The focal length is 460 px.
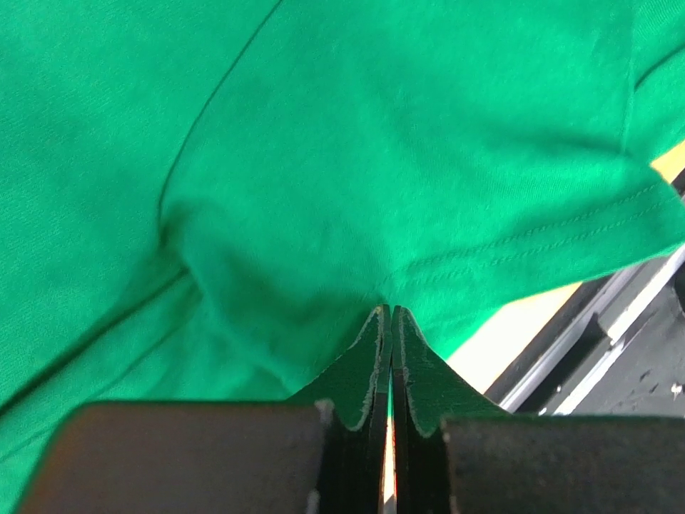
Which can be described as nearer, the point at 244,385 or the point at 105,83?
the point at 105,83

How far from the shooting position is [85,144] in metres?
0.107

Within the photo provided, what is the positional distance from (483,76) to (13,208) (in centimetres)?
12.5

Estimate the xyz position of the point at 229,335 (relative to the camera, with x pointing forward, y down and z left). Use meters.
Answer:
(0.135, 0.022, 0.032)

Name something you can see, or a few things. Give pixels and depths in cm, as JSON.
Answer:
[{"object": "green cloth", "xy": [359, 139], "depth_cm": 13.0}]

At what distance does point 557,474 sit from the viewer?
0.094 ft

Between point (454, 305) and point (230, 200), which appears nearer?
point (230, 200)

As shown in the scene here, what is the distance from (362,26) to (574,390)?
0.199 meters

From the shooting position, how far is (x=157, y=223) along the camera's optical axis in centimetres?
12.0

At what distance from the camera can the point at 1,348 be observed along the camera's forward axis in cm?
11.7

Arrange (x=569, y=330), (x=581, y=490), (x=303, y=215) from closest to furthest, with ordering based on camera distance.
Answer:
(x=581, y=490) → (x=303, y=215) → (x=569, y=330)

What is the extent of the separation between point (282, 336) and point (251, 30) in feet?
0.269

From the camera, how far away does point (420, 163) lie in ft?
0.462

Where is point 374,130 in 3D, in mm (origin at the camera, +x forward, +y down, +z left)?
(131, -36, -9)

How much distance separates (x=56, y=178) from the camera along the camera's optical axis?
0.108 metres

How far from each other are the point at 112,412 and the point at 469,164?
0.431 feet

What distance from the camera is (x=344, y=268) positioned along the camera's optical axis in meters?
0.143

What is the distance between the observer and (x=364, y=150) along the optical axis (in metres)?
0.132
